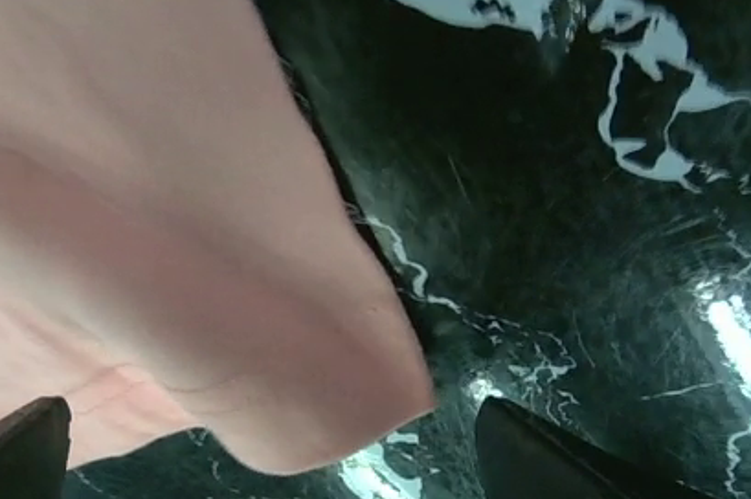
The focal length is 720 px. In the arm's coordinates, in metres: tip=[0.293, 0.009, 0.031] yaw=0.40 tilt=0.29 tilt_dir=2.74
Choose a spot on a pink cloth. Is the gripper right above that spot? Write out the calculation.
Pink cloth: at (4, 162)
Going straight down, the gripper lands at: (286, 361)
Error right in the picture ≈ -0.057 m
Error up in the picture ≈ 0.045 m
Picture right, in the arm's axes = (cos(yaw), sin(yaw)) = (cos(0.40), sin(0.40)) = (0.921, 0.389)
Picture up, in the arm's axes = (-sin(yaw), cos(yaw)) = (-0.389, 0.921)
Move = error right × picture right + error up × picture up = -0.057 × (0.921, 0.389) + 0.045 × (-0.389, 0.921) = (-0.070, 0.019) m
New position = tip + move = (0.293, 0.009) + (-0.070, 0.019) = (0.223, 0.028) m
Distance to move = √((-0.070)² + 0.019²) = 0.073 m
Lined up (within 0.02 m)? 0.073 ≥ 0.02, so no
